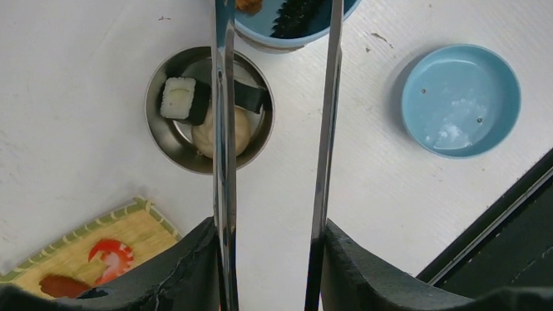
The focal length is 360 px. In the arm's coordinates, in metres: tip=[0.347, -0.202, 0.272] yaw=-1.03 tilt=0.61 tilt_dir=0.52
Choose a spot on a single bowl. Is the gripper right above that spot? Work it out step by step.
Single bowl: pixel (166, 149)
Where the gripper would land: (269, 137)
Offset right in the picture ≈ -0.102 m
Offset up in the picture ≈ -0.008 m
Picture right, in the arm's axes = (cos(yaw), sin(yaw)) = (cos(-1.03), sin(-1.03)) = (0.515, -0.857)
Picture up, in the arm's axes = (-sin(yaw), cos(yaw)) = (0.857, 0.515)
Move = offset right * picture right + offset up * picture up = -0.102 * (0.515, -0.857) + (-0.008) * (0.857, 0.515) = (-0.059, 0.083) m
New position = tip + move = (0.347, -0.202) + (-0.059, 0.083) = (0.288, -0.119) m
Distance to move = sqrt((-0.059)^2 + 0.083^2) = 0.102 m
Lined up (within 0.02 m)? 0.102 >= 0.02, so no
